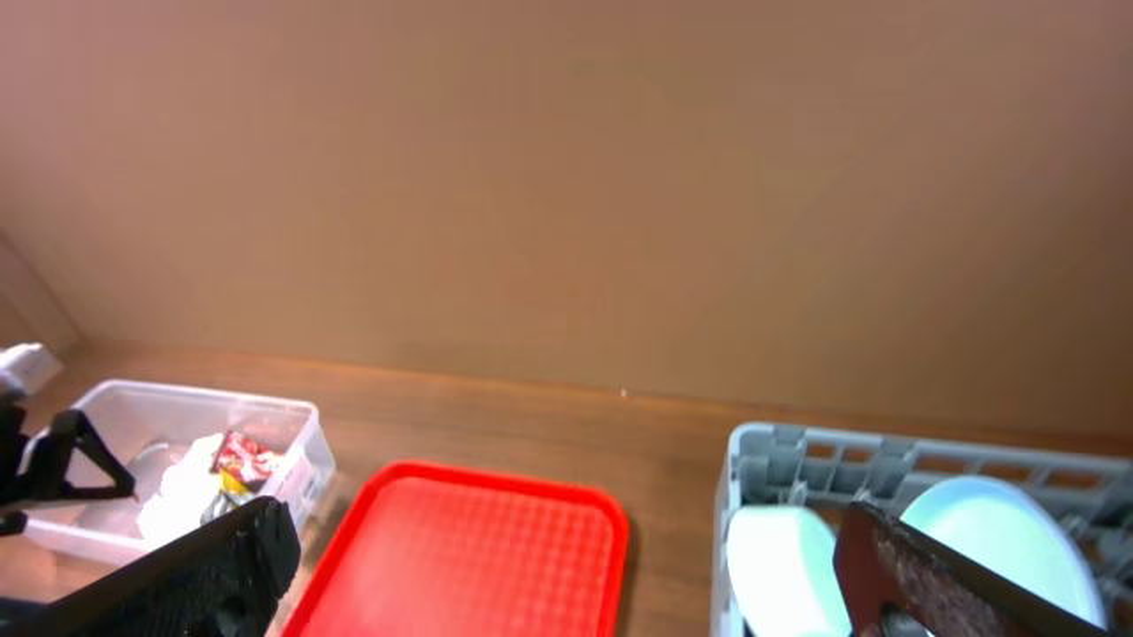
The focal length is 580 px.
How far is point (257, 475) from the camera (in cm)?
65.5
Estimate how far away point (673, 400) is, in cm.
71.3
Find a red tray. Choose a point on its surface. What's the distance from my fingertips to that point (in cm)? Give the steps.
Where the fingertips would meet: pixel (559, 527), depth ≈ 9.5 cm
Red tray: pixel (473, 551), depth ≈ 58.0 cm
Forward = object depth − fingertip depth = 58.0 − 9.5 = 48.5 cm
Right of the fingertips ≈ -8.8 cm
Down from the fingertips ≈ 20.3 cm
Distance = √(forward² + right² + down²) = √(48.5² + (-8.8)² + 20.3²) = 53.3 cm
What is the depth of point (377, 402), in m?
0.759
